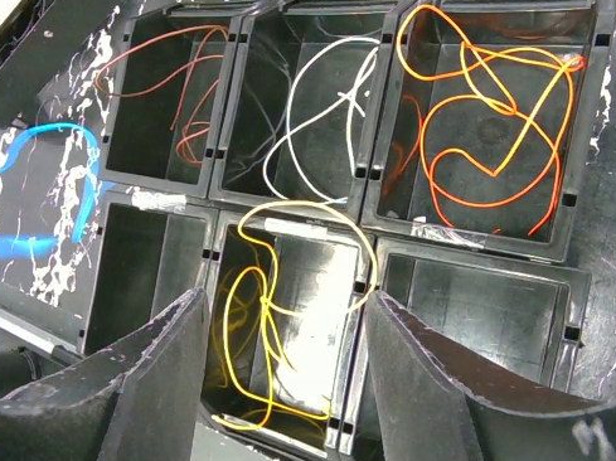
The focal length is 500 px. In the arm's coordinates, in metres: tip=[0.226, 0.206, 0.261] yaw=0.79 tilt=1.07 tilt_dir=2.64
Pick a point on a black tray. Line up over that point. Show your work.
Black tray: at (557, 22)
Spot straight below the gripper: (440, 303)
Offset right in the image ≈ 0.090 m
Offset up in the image ≈ 0.181 m
Image right, in the arm's axes = (cos(yaw), sin(yaw)) = (cos(0.79), sin(0.79)) = (0.704, 0.710)
Image up, in the arm's axes = (-sin(yaw), cos(yaw)) = (-0.710, 0.704)
Move = offset right × image right + offset up × image up = 0.090 × (0.704, 0.710) + 0.181 × (-0.710, 0.704) = (-0.065, 0.191) m
New position = tip + move = (0.226, 0.206) + (-0.065, 0.191) = (0.161, 0.397) m
Length of the move = √((-0.065)² + 0.191²) = 0.202 m
Lined up before the move (within 0.02 m)? 0.202 ≥ 0.02, so no
